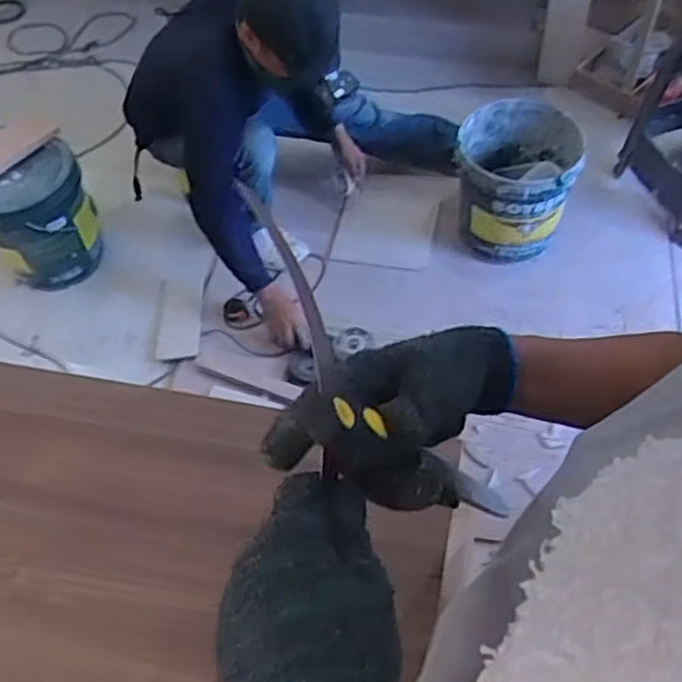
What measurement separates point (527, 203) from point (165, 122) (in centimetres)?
78.8

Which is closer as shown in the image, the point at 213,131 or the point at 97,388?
the point at 97,388

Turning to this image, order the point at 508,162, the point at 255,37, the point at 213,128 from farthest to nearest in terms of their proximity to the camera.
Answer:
the point at 508,162 → the point at 213,128 → the point at 255,37

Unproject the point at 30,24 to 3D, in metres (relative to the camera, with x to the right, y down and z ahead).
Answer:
(-1.098, -1.118, 2.555)

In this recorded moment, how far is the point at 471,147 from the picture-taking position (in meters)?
1.657

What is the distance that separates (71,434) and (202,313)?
1008mm

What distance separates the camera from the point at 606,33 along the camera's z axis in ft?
6.956

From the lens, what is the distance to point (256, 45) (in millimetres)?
1355

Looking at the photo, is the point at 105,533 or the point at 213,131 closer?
the point at 105,533

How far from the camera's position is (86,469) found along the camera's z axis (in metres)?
0.716

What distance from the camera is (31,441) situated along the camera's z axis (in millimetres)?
737

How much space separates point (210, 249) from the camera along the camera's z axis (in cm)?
172.7

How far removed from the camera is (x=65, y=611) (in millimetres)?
643

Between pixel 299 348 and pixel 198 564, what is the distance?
1115mm

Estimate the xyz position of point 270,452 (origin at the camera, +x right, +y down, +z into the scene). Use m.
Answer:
(-0.036, 0.056, 0.363)

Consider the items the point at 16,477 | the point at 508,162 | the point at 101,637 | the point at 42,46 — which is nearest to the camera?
the point at 101,637

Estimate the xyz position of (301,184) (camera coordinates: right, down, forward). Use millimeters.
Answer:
(-105, -421, 1946)

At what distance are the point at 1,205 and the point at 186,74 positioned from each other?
578mm

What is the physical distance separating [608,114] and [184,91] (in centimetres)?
109.3

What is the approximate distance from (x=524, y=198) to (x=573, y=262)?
0.814ft

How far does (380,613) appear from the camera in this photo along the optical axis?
31.5 centimetres

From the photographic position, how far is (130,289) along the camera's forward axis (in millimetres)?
1815

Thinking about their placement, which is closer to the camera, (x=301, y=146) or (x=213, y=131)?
(x=213, y=131)
